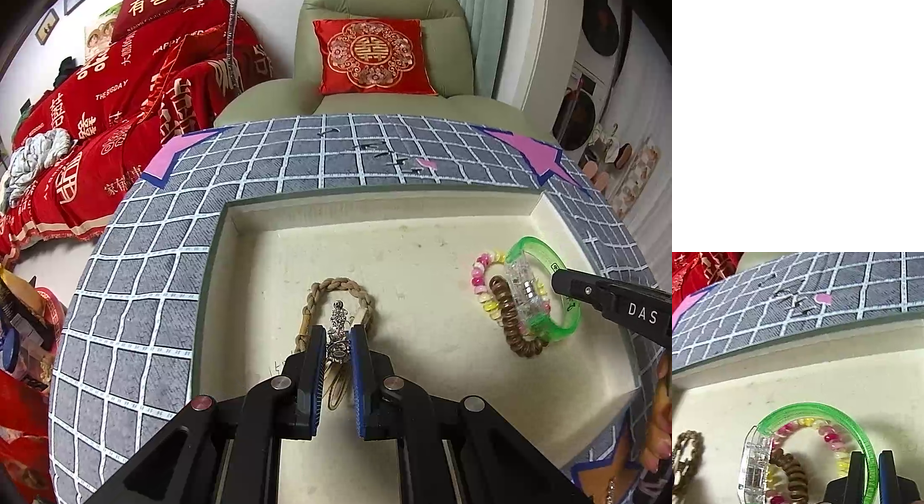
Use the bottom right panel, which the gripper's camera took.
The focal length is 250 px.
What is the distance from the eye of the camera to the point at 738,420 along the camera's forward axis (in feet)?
0.674

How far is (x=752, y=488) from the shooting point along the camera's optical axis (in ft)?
0.399

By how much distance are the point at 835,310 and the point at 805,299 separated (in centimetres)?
4.8

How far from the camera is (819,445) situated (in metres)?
0.157

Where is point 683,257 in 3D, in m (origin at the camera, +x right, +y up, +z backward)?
(-0.819, 0.786, -1.429)

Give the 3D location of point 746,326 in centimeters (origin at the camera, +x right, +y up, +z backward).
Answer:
(-6.3, 5.9, -29.0)

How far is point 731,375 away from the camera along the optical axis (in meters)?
0.233

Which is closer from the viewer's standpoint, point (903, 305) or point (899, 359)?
point (899, 359)

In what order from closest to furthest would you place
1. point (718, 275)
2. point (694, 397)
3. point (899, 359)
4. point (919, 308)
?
point (899, 359) < point (919, 308) < point (694, 397) < point (718, 275)

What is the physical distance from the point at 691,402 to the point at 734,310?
14.0 centimetres

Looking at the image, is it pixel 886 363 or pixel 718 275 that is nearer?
pixel 886 363

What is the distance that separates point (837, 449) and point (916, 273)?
0.189m

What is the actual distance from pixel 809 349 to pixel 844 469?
0.301ft

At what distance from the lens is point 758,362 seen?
0.211m

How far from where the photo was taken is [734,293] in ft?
1.235

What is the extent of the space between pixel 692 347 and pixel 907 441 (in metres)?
0.308

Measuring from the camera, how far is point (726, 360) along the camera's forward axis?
21.9 cm

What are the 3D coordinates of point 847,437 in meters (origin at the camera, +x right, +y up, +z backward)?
(0.029, -0.035, -0.144)

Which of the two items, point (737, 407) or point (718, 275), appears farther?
point (718, 275)

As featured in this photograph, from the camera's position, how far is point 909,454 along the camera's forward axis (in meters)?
0.127

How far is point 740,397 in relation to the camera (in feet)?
0.722

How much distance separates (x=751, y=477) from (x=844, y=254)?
283mm

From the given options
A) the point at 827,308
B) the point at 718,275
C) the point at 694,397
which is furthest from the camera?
the point at 718,275
